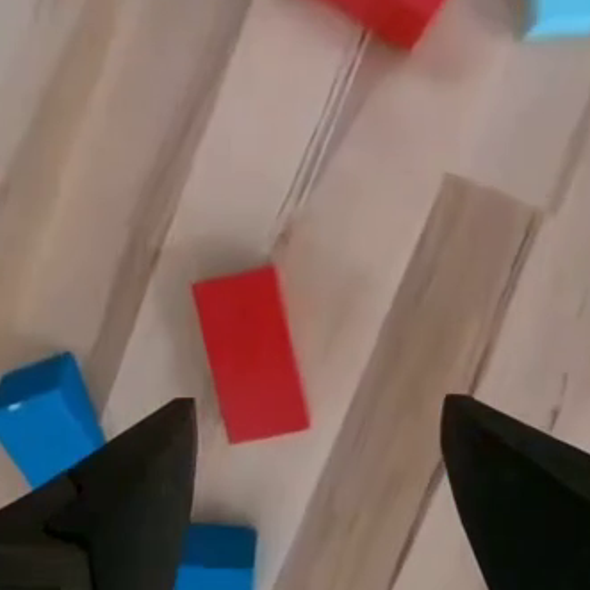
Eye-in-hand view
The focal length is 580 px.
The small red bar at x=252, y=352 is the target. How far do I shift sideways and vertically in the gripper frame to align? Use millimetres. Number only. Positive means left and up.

[+18, -27]

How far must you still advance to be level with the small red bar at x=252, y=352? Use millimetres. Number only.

95

